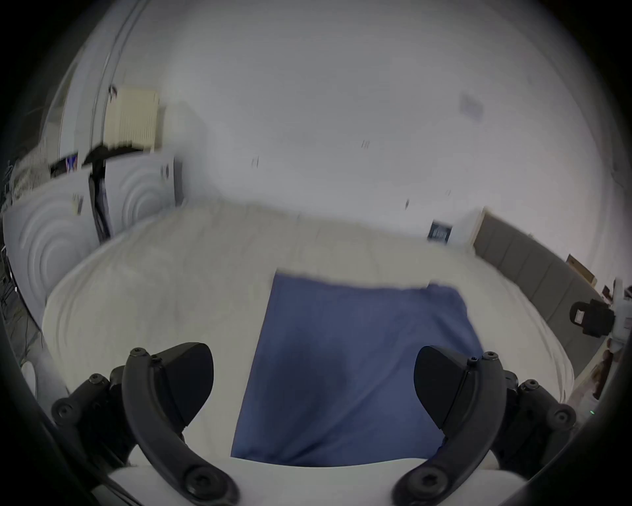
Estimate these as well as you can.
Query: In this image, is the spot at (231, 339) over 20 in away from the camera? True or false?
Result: False
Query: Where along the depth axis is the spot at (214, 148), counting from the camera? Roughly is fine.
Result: Approximately 1.00 m.
